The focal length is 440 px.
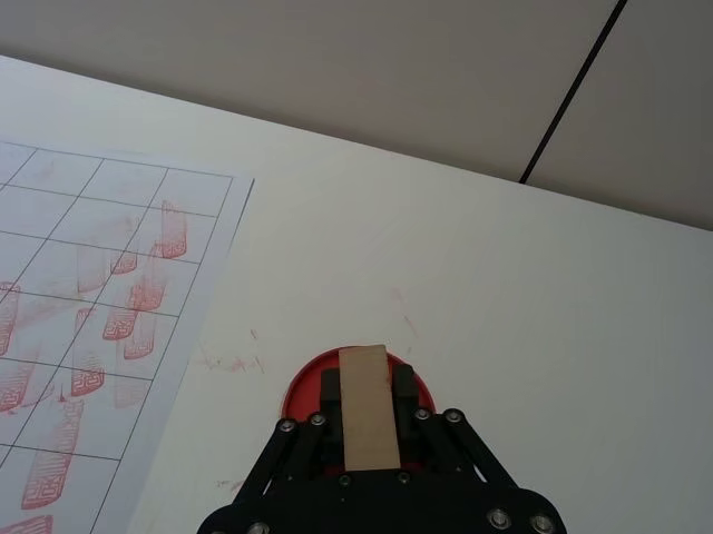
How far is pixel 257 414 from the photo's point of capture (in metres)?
0.199

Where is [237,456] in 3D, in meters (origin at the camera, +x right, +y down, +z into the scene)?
(-0.052, 0.081, 0.187)

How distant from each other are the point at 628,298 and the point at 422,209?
5.64 inches

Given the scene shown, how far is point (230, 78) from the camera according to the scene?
312 mm

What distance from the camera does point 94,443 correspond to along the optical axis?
0.582 feet

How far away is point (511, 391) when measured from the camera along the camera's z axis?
22.7cm

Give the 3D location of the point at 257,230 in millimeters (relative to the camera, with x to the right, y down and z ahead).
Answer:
(-59, -21, 256)

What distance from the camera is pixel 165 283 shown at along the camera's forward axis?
0.225m

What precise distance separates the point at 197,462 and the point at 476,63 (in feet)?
0.910

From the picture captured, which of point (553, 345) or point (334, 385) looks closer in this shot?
point (334, 385)

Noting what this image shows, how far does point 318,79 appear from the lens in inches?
12.00

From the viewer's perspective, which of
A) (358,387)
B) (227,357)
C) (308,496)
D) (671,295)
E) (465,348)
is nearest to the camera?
(308,496)

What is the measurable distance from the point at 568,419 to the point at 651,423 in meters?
0.048

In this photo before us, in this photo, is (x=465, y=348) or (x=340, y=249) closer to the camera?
(x=465, y=348)

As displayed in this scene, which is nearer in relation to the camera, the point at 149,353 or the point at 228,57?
the point at 149,353

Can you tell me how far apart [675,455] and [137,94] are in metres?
0.398

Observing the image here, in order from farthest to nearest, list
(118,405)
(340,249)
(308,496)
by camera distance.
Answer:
(340,249) > (118,405) > (308,496)

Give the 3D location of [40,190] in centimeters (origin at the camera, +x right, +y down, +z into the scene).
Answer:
(-18.0, -4.3, 24.5)

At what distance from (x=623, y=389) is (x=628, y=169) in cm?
17.0

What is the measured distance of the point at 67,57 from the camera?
316 mm

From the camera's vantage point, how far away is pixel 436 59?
28.5 cm

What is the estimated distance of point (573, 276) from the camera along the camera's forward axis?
10.99 inches

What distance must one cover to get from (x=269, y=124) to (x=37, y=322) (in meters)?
0.192
